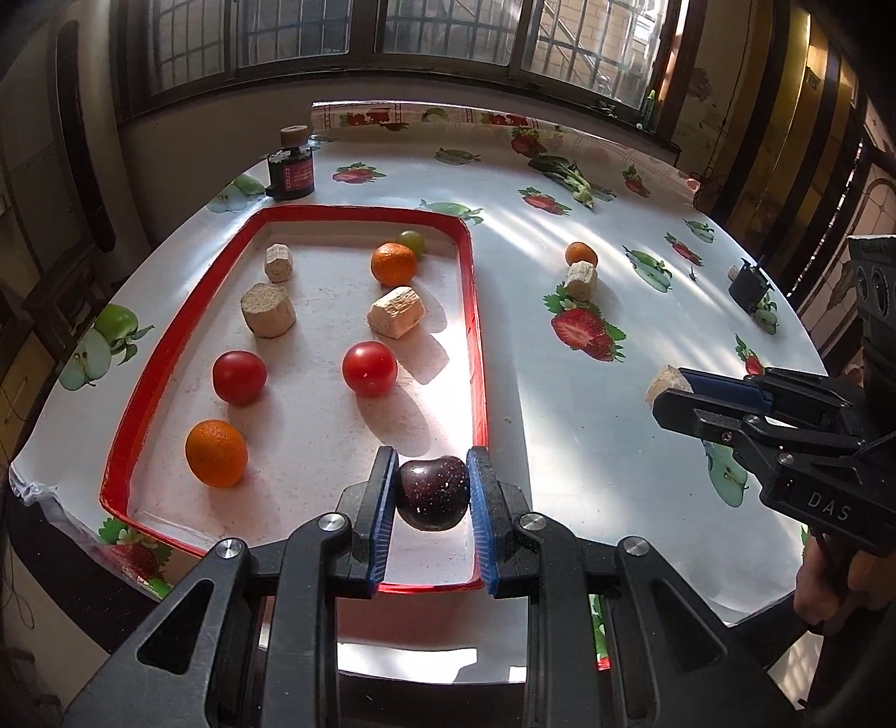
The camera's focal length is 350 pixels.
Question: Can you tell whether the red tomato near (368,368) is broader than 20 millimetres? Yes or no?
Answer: Yes.

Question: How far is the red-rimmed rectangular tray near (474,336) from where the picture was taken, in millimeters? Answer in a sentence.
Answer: The red-rimmed rectangular tray near (474,336) appears at a camera distance of 214 millimetres.

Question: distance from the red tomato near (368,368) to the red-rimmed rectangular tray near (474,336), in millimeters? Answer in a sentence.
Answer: From the red tomato near (368,368) to the red-rimmed rectangular tray near (474,336) it is 70 millimetres.

